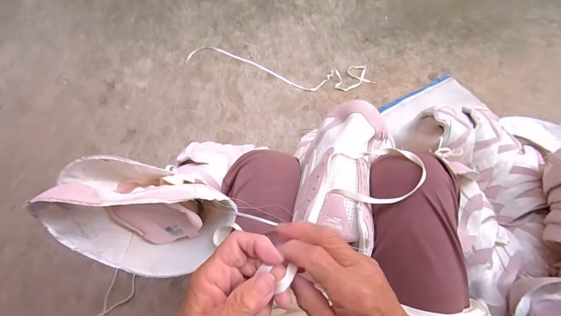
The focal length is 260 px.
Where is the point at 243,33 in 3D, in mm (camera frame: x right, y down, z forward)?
(-151, -506, 1052)

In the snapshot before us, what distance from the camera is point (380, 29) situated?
1.00m

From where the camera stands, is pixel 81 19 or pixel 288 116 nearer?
pixel 288 116

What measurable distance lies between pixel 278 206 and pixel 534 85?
3.586ft

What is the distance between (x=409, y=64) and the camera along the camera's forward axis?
0.94 meters

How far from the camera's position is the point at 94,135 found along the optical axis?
0.93 metres

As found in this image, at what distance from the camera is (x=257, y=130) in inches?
34.51

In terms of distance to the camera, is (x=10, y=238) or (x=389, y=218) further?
(x=10, y=238)

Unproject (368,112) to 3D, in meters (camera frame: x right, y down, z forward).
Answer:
(0.125, -0.064, 0.365)

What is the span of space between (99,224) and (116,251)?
4.8 cm

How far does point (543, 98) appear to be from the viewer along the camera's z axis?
0.88 metres

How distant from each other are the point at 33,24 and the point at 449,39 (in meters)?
1.76

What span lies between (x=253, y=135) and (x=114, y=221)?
0.57 meters

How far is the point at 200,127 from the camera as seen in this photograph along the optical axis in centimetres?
89.2

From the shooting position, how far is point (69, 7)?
118.0cm

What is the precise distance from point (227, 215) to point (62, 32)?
130.1 centimetres

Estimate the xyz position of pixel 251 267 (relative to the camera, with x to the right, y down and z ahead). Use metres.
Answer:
(-0.024, 0.090, 0.213)

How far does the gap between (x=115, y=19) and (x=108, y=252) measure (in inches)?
46.23

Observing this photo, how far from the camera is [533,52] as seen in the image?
94.6cm

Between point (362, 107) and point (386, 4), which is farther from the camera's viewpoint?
point (386, 4)

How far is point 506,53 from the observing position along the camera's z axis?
927mm

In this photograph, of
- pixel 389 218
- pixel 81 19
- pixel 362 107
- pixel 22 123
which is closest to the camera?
pixel 389 218

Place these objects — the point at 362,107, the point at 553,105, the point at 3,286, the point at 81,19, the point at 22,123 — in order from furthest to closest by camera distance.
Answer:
the point at 81,19
the point at 22,123
the point at 553,105
the point at 3,286
the point at 362,107
